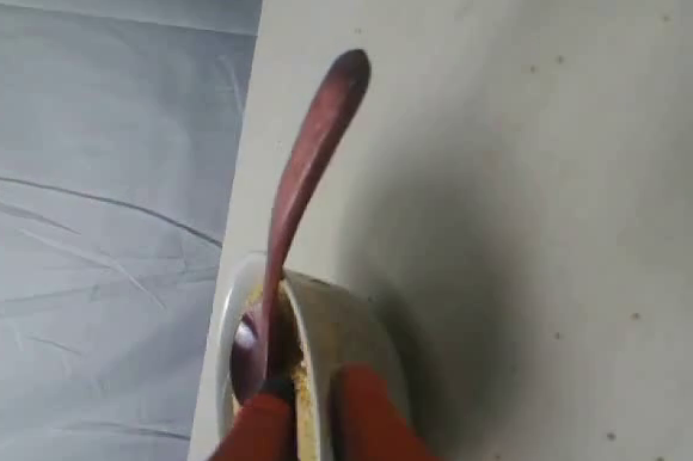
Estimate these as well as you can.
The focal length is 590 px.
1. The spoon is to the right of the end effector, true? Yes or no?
No.
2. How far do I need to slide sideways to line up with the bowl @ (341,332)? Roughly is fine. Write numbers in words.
One centimetre to the right.
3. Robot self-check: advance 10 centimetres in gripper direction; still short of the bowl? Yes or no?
No.
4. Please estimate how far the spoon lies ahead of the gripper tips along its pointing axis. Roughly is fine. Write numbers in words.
Ten centimetres.
